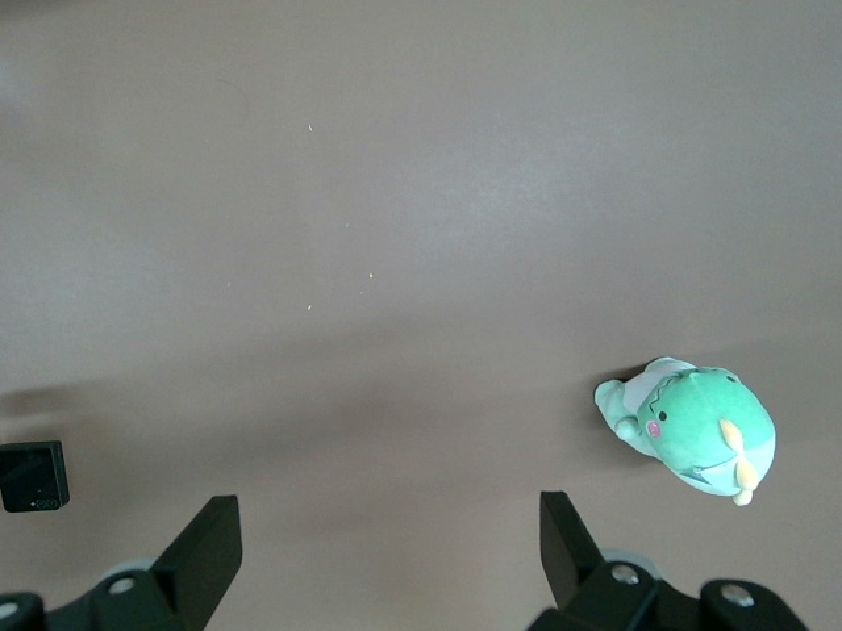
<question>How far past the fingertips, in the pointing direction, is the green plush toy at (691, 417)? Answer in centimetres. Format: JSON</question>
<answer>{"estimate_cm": 25.6}</answer>
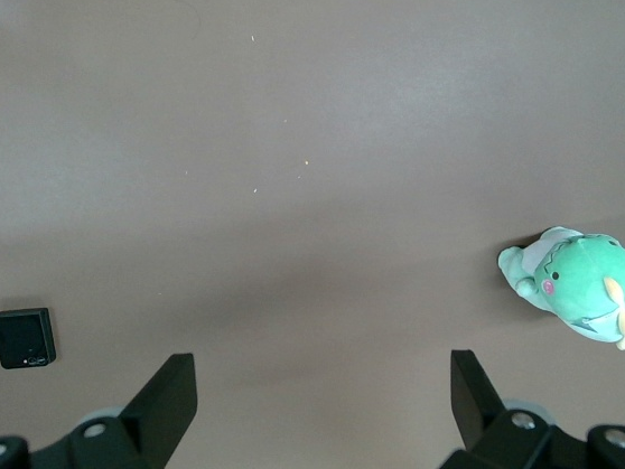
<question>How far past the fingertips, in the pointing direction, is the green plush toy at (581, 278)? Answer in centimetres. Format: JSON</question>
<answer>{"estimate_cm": 25.8}</answer>
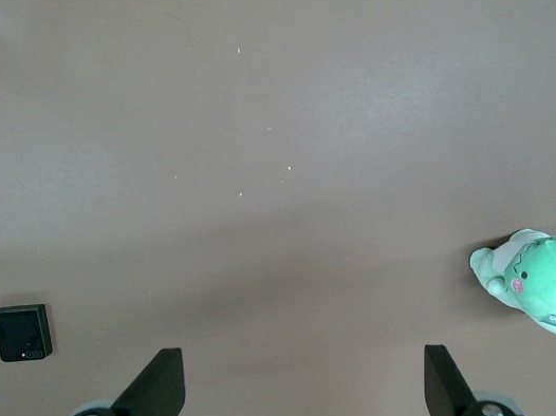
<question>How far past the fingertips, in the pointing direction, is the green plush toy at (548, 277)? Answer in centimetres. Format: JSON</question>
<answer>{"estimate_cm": 25.8}</answer>
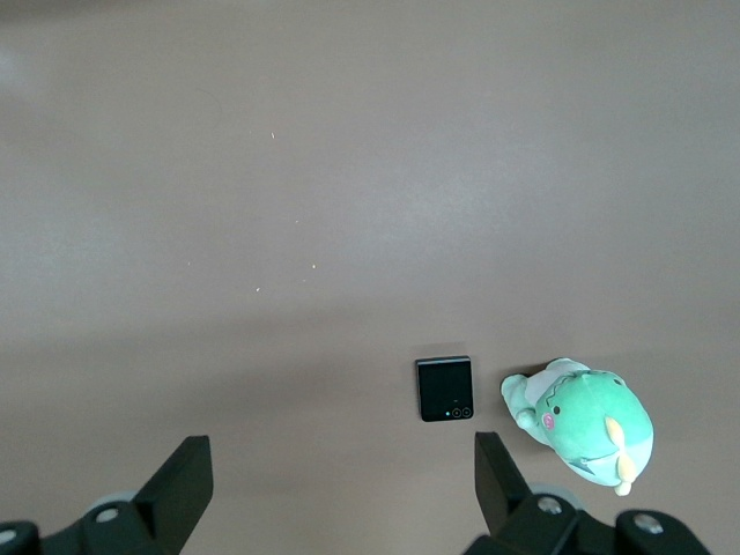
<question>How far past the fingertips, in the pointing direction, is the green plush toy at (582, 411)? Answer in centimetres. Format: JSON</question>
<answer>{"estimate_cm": 25.2}</answer>
